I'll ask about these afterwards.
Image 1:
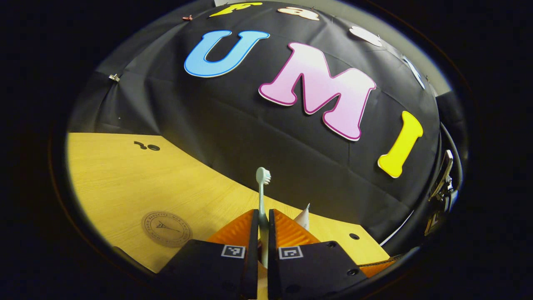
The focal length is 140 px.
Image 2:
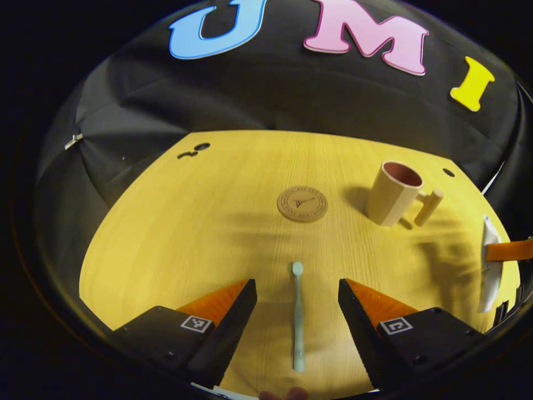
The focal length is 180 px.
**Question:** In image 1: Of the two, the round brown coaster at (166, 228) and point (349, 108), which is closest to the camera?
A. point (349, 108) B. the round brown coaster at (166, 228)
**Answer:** B.

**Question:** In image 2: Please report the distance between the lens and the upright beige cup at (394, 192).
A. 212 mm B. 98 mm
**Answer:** A.

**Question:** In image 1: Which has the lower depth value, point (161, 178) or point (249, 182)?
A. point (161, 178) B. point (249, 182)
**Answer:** A.

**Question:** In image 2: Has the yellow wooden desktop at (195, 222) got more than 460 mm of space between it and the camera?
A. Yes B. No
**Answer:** B.

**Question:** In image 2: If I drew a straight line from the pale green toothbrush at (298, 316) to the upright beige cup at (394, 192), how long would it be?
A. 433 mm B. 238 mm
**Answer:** B.

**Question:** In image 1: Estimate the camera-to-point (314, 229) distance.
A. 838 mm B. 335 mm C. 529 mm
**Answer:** B.

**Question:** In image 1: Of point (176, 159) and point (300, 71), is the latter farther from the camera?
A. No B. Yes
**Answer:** A.

